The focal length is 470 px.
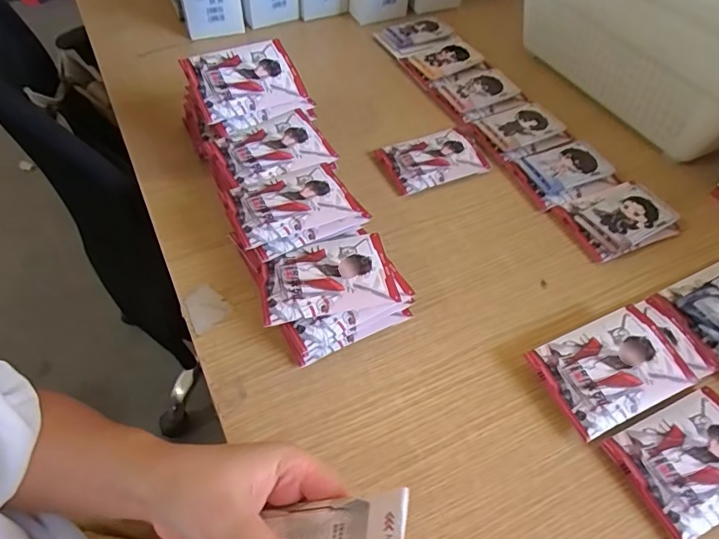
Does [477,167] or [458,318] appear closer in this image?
[458,318]

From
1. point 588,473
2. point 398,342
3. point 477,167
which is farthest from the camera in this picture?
point 477,167

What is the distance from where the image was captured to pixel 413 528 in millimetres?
294

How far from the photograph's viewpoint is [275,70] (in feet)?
1.589

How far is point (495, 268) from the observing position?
433 mm

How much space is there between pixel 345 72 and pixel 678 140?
383 mm

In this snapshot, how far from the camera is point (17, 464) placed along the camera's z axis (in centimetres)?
30.0

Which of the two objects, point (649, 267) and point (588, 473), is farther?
point (649, 267)

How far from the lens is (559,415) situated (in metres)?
0.348

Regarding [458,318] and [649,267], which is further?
[649,267]

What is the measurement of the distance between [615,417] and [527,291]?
0.412 feet

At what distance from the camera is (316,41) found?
68.9 cm

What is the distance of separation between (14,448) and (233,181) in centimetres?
25.9

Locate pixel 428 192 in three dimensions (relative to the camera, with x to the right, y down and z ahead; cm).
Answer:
(7.0, -7.7, 49.1)

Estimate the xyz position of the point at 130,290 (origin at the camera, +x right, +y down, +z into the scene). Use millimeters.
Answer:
(-418, 39, 853)

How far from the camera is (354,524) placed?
21.8 cm

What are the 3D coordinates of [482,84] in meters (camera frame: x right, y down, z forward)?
(0.147, -0.220, 0.591)

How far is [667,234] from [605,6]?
0.269 metres

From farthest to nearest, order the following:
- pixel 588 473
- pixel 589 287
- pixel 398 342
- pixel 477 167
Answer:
1. pixel 477 167
2. pixel 589 287
3. pixel 398 342
4. pixel 588 473

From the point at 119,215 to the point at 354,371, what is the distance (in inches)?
19.36

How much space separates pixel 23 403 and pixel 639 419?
43.4 cm

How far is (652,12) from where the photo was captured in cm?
48.5

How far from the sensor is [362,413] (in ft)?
1.117
